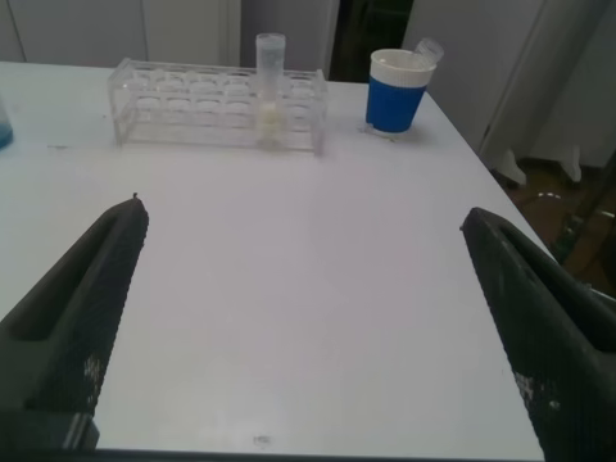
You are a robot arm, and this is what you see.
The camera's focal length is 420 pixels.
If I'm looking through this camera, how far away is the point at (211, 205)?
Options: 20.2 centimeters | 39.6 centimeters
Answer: 39.6 centimeters
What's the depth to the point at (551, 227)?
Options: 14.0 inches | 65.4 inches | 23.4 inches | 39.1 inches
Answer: 65.4 inches
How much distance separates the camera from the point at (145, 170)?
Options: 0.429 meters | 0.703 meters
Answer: 0.429 meters
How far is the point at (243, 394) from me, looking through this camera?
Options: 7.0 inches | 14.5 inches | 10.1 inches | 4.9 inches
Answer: 10.1 inches
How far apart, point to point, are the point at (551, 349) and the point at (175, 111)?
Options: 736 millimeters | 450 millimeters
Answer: 450 millimeters
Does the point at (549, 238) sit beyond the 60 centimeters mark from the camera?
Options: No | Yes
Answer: Yes
